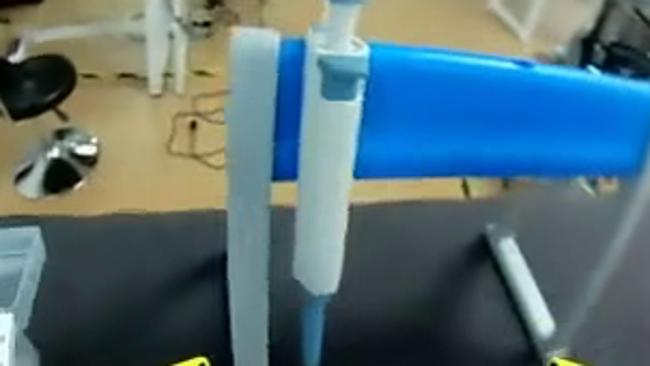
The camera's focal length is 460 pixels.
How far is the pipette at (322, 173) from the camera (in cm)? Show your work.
Real size ≈ 2.4 cm
Endpoints: (297, 172), (351, 176)
Size in the image = √((351 - 297)² + (176 - 172)²) = 54 px
Depth = focal length × real size / size in the image = 460 × 2.4 / 54 = 20.4 cm
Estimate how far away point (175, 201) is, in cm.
140.4
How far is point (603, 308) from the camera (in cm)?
47.6
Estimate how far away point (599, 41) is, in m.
1.47
